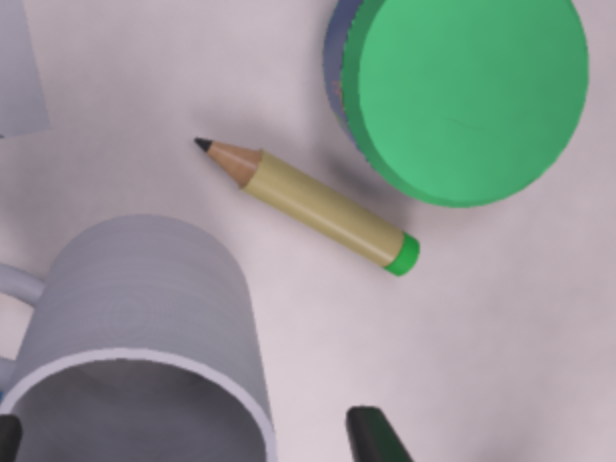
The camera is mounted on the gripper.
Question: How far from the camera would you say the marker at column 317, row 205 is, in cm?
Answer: 21.2 centimeters from the camera.

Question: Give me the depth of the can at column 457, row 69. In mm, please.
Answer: The can at column 457, row 69 sits about 181 millimeters away.

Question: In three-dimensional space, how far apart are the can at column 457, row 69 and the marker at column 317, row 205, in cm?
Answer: About 6.5 centimeters.

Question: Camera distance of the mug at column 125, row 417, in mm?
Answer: The depth is 230 millimeters.

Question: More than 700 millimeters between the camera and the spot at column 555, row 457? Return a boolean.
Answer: false

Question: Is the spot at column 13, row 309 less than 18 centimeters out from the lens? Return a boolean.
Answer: false

